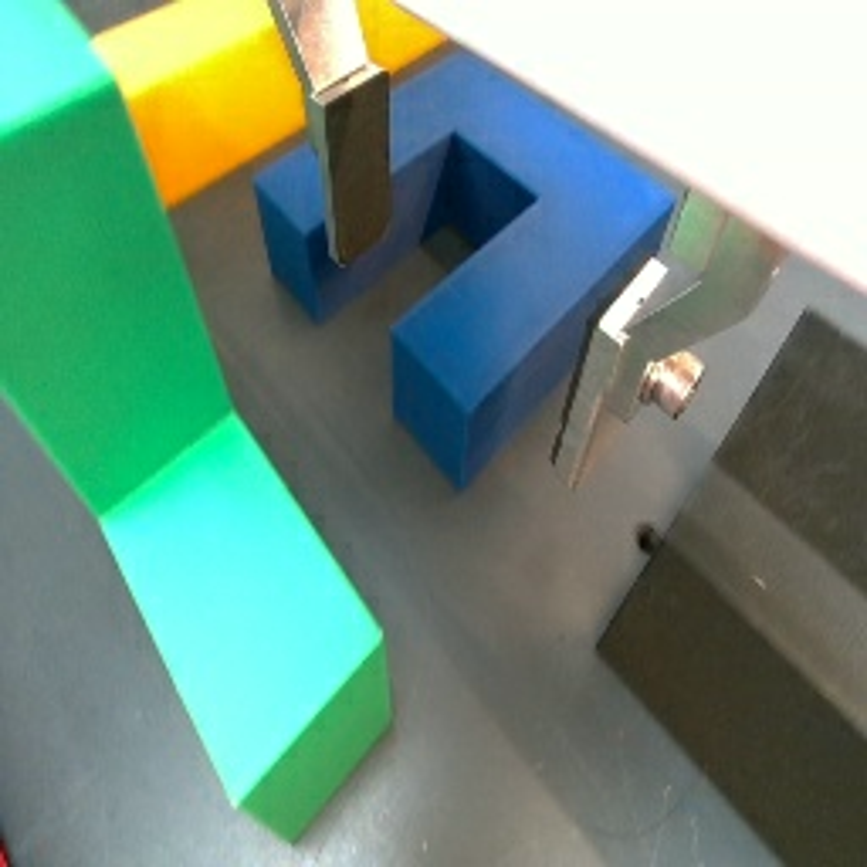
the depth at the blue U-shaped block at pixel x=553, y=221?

The distance from the camera to the blue U-shaped block at pixel x=553, y=221 is 0.166m.

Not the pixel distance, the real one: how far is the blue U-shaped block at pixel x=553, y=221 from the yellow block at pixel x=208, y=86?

Measured point to point, the blue U-shaped block at pixel x=553, y=221 and the yellow block at pixel x=208, y=86 are 0.138m apart.

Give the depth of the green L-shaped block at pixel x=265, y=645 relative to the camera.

The estimated depth of the green L-shaped block at pixel x=265, y=645 from the camera is 0.091m.

